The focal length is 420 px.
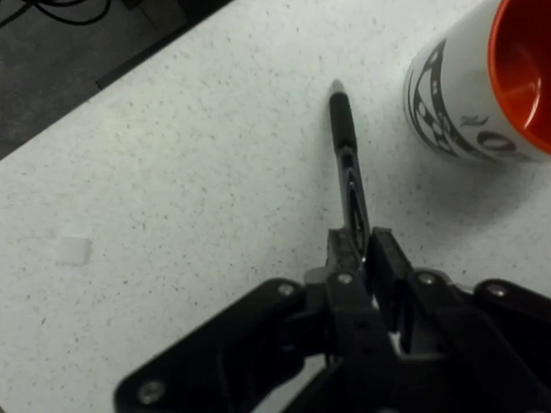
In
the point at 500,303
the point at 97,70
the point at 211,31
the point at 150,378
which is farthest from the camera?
the point at 97,70

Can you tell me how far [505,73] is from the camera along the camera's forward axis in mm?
245

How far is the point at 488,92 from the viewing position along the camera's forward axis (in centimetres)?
15.9

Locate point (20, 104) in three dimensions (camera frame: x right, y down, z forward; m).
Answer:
(-0.690, -0.276, 1.153)

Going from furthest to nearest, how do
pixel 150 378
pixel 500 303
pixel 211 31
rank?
pixel 211 31, pixel 500 303, pixel 150 378

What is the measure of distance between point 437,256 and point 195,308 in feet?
0.499

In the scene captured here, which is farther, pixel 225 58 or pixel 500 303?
pixel 225 58

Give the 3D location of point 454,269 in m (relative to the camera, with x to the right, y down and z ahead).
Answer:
(0.111, 0.039, 0.259)

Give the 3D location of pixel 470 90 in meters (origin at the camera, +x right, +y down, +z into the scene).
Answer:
(0.080, -0.048, 0.172)

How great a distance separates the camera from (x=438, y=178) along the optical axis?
0.835ft

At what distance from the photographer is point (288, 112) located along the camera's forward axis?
0.250m

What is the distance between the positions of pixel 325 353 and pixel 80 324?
0.192 m

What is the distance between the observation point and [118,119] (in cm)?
24.9

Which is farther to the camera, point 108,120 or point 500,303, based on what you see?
point 108,120

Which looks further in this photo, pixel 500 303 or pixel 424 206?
pixel 424 206

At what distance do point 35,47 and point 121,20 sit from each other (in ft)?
0.794

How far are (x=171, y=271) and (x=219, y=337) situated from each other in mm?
164

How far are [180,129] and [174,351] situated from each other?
176mm

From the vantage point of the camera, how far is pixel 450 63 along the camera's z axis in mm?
188

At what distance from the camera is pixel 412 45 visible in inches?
9.78

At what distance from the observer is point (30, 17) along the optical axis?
112.6 centimetres

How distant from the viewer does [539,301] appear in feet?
0.372

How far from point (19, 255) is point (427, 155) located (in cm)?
25.3
